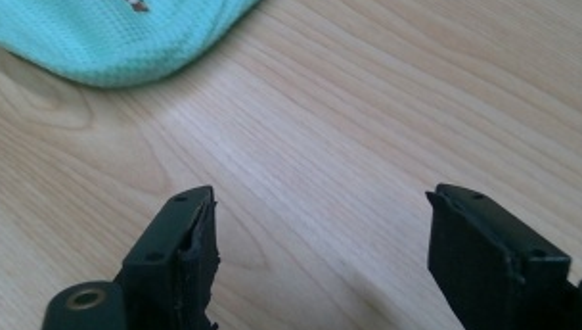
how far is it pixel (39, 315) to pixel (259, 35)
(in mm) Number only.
125
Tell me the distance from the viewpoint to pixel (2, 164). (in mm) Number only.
131
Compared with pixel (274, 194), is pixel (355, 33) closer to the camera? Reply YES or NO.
NO
